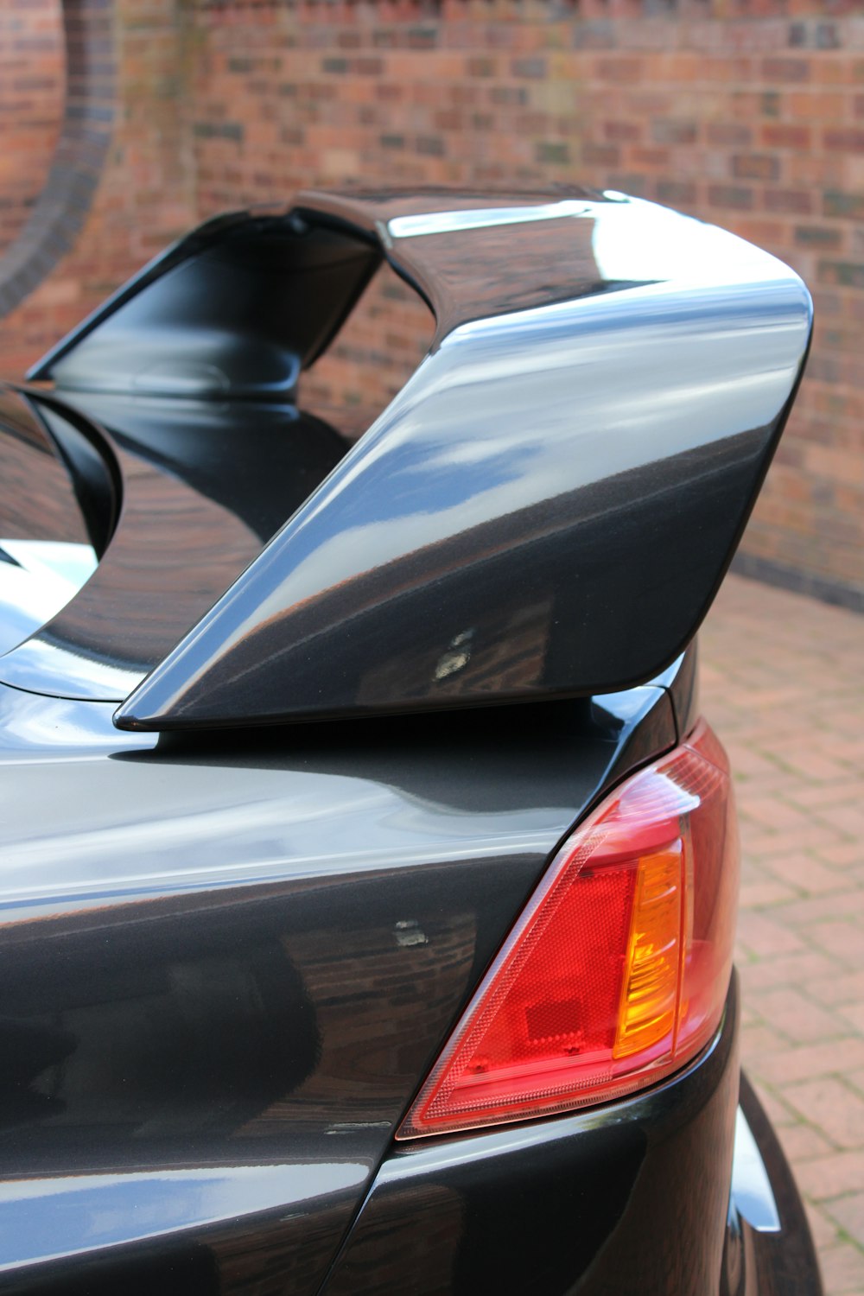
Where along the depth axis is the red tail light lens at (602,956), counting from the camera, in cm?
~137.9 cm
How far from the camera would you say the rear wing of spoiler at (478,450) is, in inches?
~54.6 in
